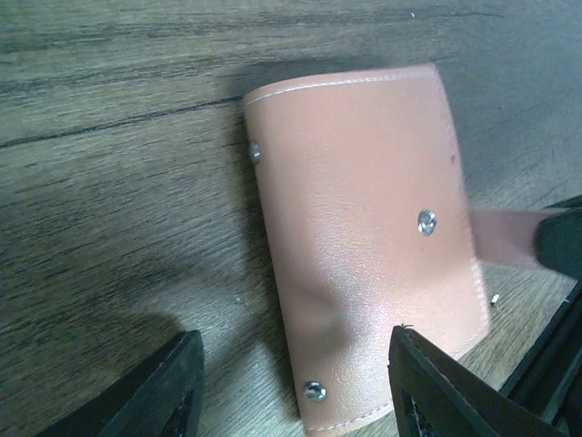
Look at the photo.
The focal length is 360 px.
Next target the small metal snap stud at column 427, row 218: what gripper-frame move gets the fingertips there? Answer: 0.046 m right, 0.019 m up and 0.043 m forward.
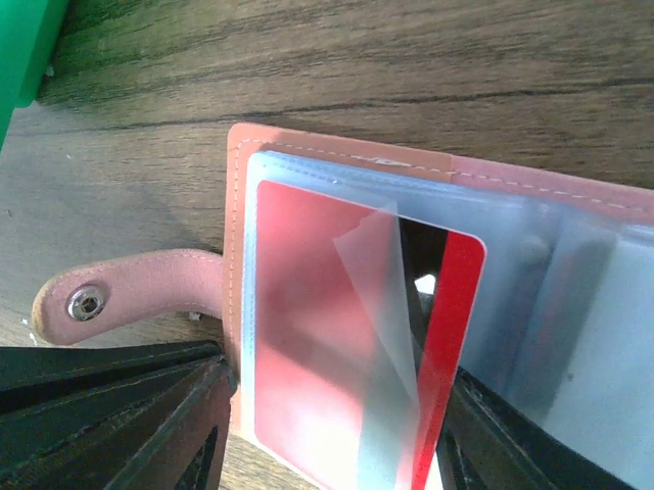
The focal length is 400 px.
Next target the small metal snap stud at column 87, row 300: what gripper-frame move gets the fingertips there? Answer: 0.064 m left, 0.015 m up and 0.015 m forward.
